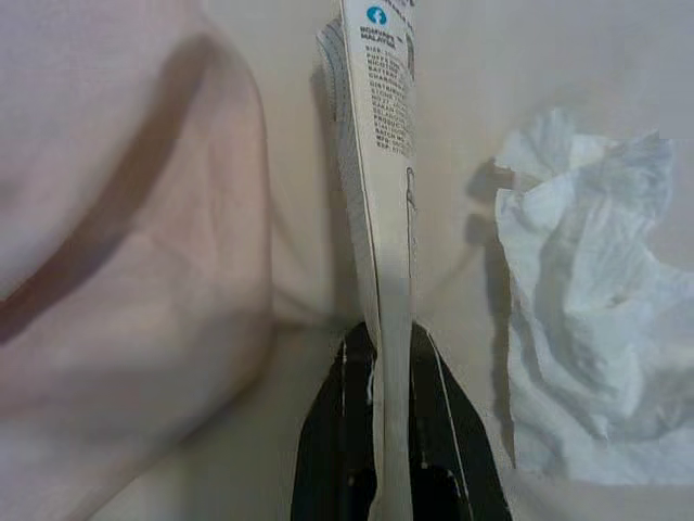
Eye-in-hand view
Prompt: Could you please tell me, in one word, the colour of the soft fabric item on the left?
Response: Pink

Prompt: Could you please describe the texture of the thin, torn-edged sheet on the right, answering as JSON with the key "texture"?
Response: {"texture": "crumpled"}

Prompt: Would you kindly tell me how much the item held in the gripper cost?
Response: Sorry, the photo can't show that.

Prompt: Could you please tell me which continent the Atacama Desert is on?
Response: South America

Prompt: In the actual world, the flat printed wrapper near (381, 162) is how far from the spot at pixel (666, 245), in mm? Leave out the unit.
Response: 72

Prompt: If I'm looking through this camera, how far away is the flat printed wrapper near (381, 162), in mm? Leave out the unit.
Response: 90

Prompt: Estimate depth: the spot at pixel (646, 405). Answer in mm. Leave out the unit.
Response: 87

